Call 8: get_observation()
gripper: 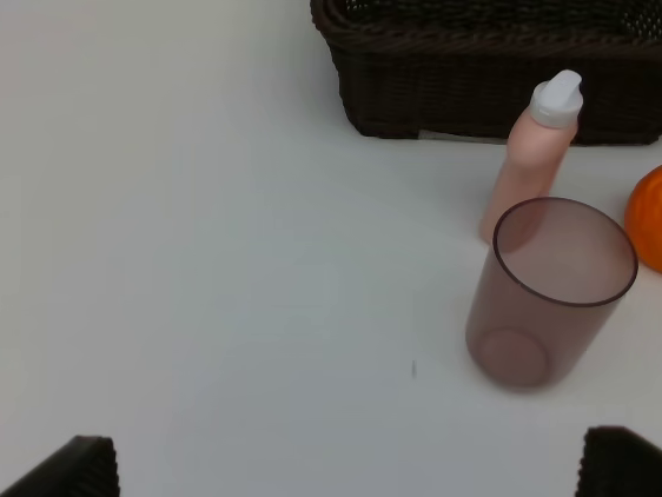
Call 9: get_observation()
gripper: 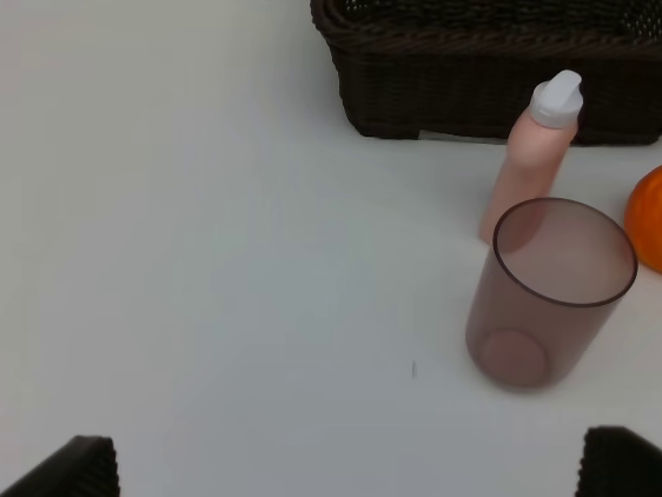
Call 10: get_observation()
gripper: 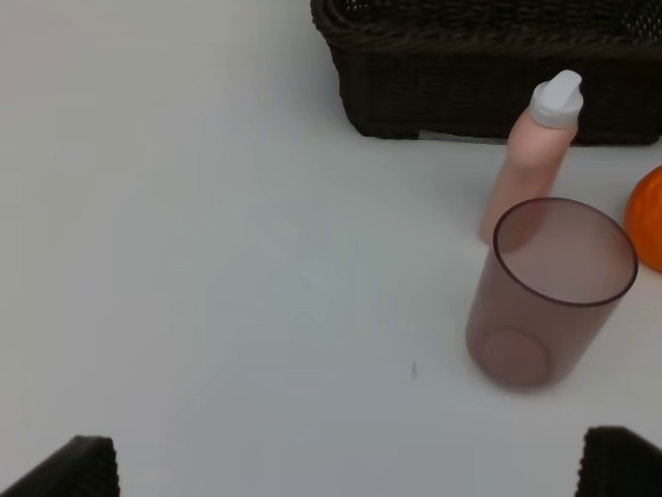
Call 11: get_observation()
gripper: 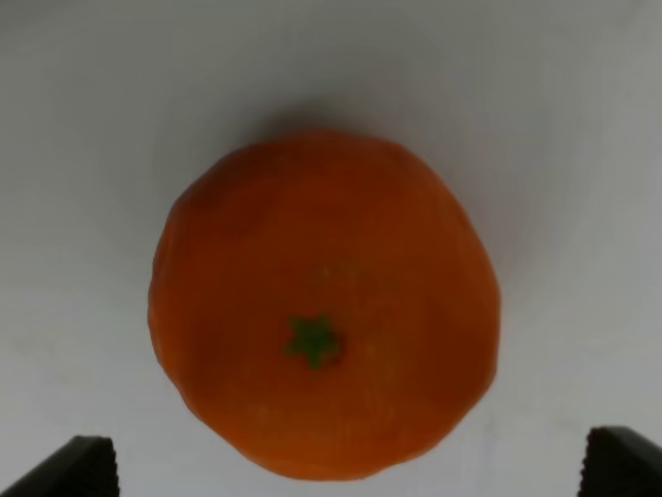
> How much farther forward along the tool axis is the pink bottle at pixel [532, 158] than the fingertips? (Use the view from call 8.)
Approximately 30.2cm
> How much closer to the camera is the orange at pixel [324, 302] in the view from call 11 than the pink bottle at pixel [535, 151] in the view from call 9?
27.9cm
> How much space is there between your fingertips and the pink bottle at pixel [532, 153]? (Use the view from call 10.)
Approximately 32.3cm
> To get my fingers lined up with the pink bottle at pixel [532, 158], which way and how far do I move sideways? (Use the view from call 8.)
Right by 11.4cm
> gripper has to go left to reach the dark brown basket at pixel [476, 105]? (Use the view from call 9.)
No
